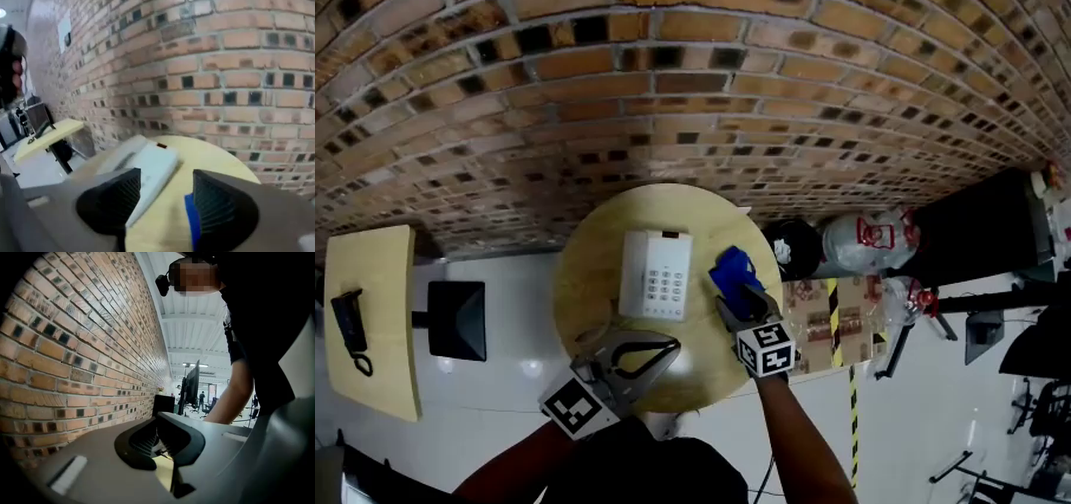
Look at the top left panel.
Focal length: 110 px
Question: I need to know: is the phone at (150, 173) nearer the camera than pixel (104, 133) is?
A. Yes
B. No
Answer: A

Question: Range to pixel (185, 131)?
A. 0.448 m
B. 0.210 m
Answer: A

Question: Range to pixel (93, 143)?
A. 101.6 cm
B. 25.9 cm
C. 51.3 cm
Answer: A

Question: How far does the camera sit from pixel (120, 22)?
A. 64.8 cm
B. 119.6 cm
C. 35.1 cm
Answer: C

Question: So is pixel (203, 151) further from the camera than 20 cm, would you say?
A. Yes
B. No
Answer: A

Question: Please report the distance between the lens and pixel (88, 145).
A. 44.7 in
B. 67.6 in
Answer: A

